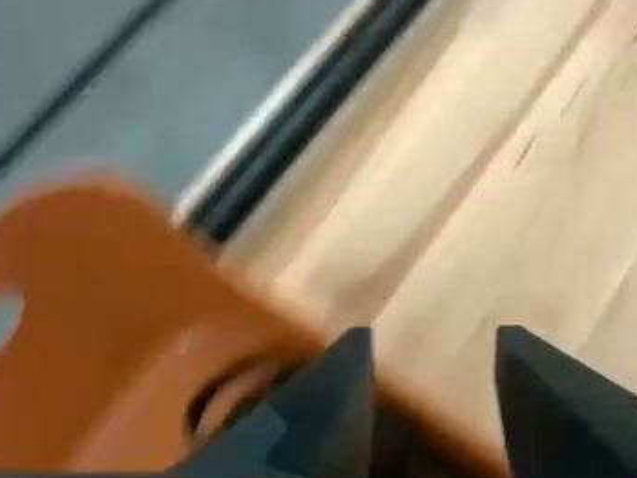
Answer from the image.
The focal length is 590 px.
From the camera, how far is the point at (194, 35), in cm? 172.8 cm
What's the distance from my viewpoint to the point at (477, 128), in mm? 316 mm
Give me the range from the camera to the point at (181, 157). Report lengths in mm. 1553 mm
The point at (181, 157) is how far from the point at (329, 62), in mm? 1264 mm
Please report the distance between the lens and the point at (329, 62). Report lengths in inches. 13.5 in
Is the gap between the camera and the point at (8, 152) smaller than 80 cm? no
